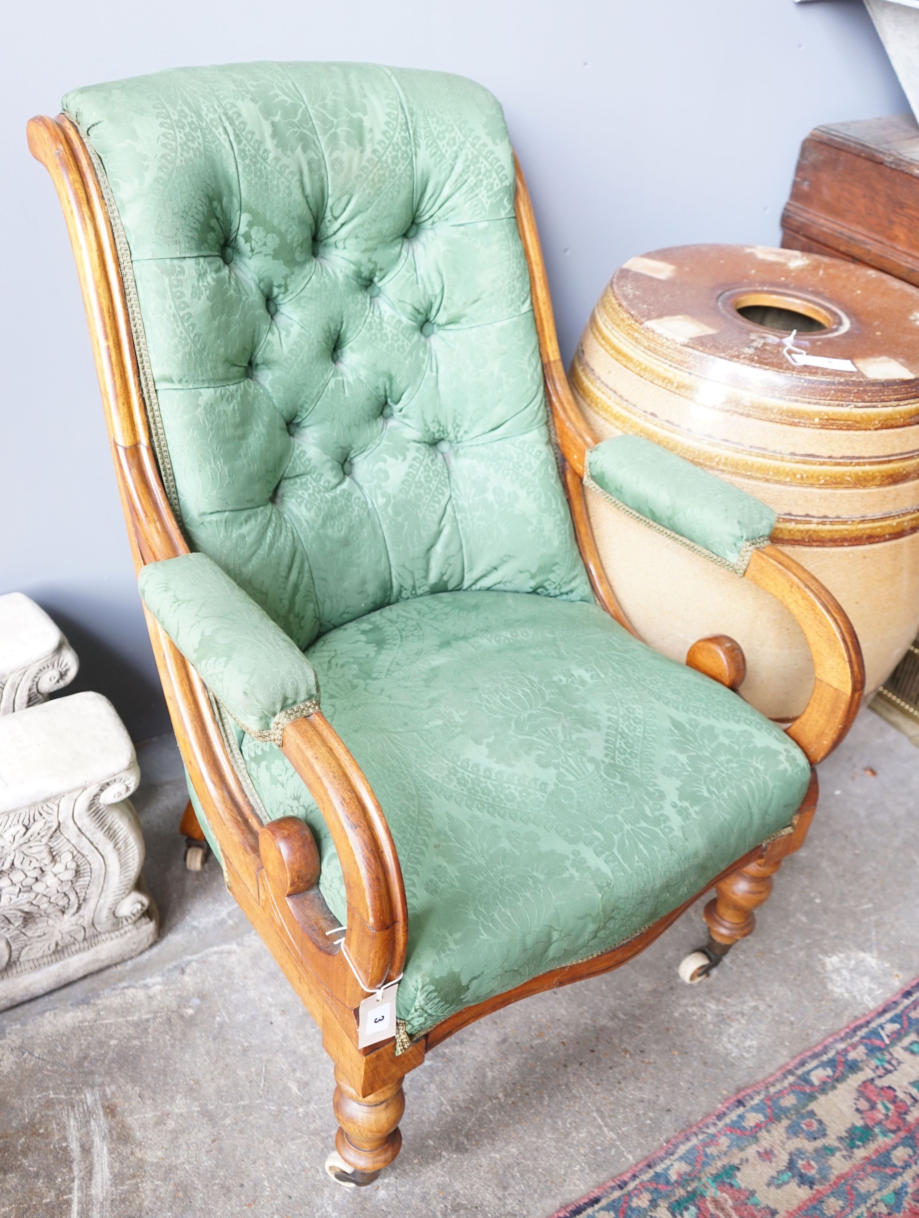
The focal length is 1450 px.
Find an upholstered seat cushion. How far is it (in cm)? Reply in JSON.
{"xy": [535, 782], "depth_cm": 134.5}
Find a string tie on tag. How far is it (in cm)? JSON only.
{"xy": [354, 970], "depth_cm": 119.9}
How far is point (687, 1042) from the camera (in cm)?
162.9
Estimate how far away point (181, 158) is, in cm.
135.1
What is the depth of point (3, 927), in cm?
153.3
